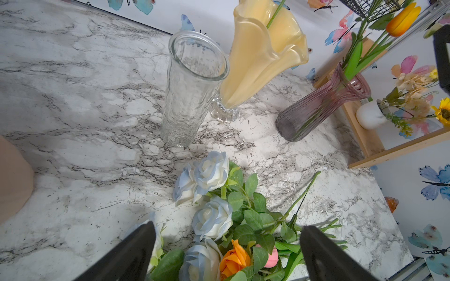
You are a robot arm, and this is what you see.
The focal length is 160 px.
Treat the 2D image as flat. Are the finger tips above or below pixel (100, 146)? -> Below.
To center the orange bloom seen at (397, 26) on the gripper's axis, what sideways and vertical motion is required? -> Right 291 mm and up 133 mm.
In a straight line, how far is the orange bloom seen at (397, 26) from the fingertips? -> 413 mm.
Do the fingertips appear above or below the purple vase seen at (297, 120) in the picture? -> Below.
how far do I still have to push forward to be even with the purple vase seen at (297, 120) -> 340 mm.
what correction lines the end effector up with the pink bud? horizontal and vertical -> Right 71 mm and down 178 mm.
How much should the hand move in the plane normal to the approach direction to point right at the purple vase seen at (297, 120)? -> Right 189 mm and down 52 mm.
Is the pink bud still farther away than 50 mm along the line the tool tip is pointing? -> Yep.
